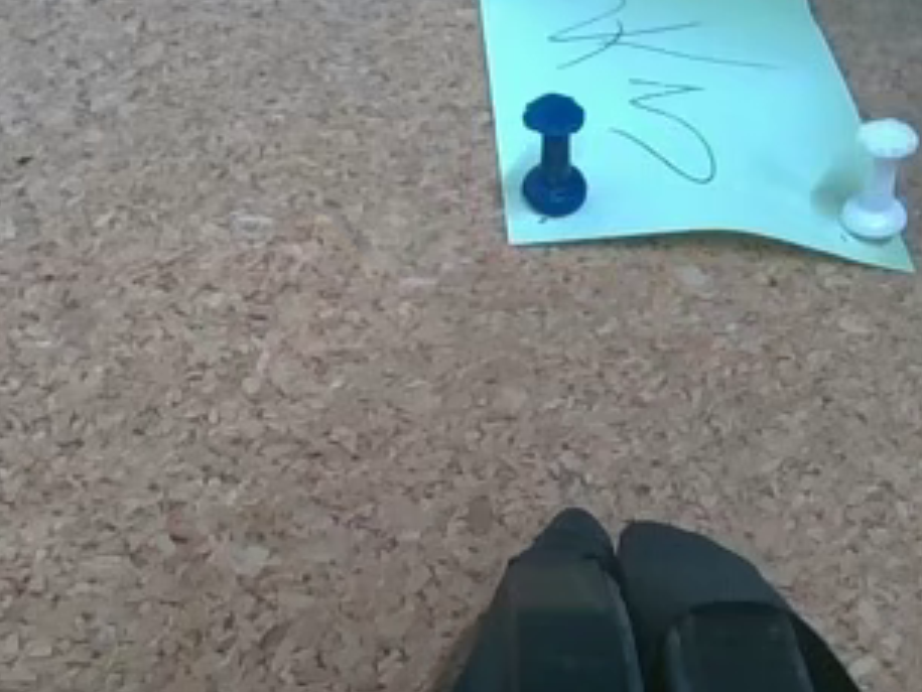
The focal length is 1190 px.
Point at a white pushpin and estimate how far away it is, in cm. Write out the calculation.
Location: (878, 179)
Edges: (870, 239), (888, 119)
Span in pixels = √((888 − 870)² + (239 − 119)²) = 121 px
Physical span ≈ 1.4 cm
Depth = focal length × physical span ÷ span in pixels = 1190 × 1.4 ÷ 121 = 13.8 cm
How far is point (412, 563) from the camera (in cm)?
10.5
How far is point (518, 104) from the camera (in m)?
0.151
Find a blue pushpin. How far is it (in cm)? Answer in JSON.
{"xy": [554, 155], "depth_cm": 13.3}
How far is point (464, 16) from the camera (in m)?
0.163
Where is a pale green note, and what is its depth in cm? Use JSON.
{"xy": [657, 52], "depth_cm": 16.4}
